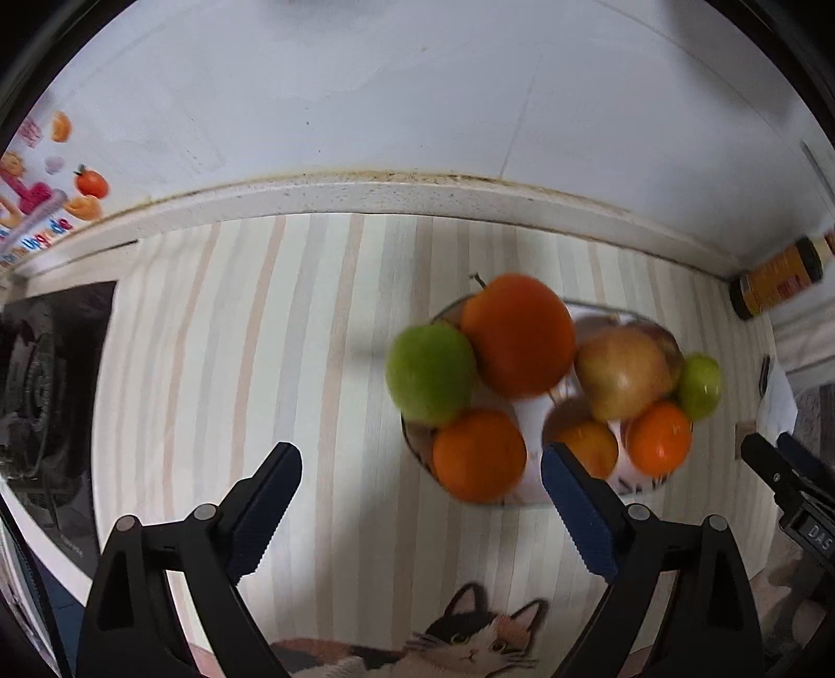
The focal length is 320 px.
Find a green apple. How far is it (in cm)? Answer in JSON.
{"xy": [430, 363], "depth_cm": 17.5}
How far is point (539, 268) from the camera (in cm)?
27.9
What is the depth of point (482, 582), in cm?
21.0
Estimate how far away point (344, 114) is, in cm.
18.3
